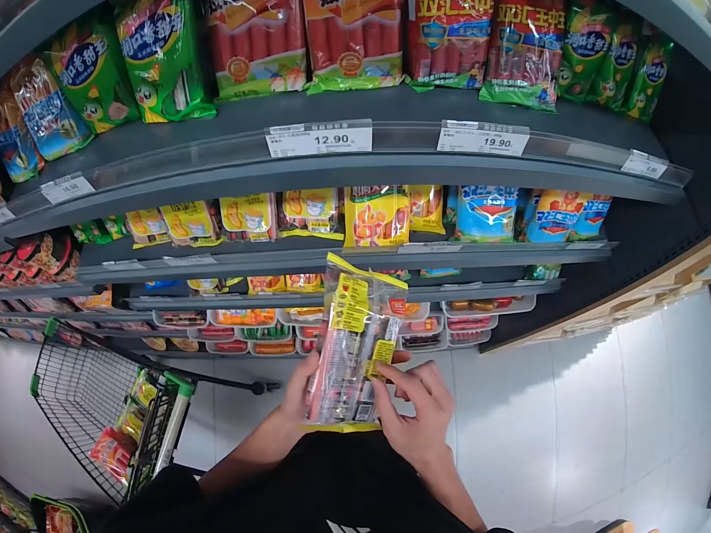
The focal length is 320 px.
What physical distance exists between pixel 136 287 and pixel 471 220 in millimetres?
842

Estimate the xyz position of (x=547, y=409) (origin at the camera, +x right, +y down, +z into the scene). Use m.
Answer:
(1.015, 0.726, 1.348)

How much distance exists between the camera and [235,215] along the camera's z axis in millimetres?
508

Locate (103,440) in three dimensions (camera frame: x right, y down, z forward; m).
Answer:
(-0.783, 0.544, 0.670)

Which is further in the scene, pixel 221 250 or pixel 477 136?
pixel 221 250

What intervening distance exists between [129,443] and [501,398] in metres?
1.603

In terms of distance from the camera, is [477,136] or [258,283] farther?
[258,283]

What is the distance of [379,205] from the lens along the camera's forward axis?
0.502m

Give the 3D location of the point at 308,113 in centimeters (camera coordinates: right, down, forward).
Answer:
(-5.4, -18.4, 35.5)

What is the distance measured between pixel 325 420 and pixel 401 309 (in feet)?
0.519

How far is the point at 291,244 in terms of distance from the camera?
0.550 metres

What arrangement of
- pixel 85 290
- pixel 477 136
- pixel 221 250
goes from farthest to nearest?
pixel 85 290
pixel 221 250
pixel 477 136

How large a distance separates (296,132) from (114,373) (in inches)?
51.62

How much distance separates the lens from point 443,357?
1529 mm

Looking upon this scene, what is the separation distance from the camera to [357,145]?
11.83 inches

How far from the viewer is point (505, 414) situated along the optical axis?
1.355 meters

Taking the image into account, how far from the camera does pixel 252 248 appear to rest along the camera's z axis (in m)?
0.540

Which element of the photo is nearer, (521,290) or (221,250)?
(221,250)

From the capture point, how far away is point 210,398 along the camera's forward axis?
1.392 meters

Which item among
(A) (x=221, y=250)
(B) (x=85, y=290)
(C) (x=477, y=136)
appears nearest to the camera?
(C) (x=477, y=136)

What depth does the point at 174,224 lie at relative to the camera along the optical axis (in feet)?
1.631

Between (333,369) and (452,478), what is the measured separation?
0.216 meters

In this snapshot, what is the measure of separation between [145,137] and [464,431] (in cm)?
160.1
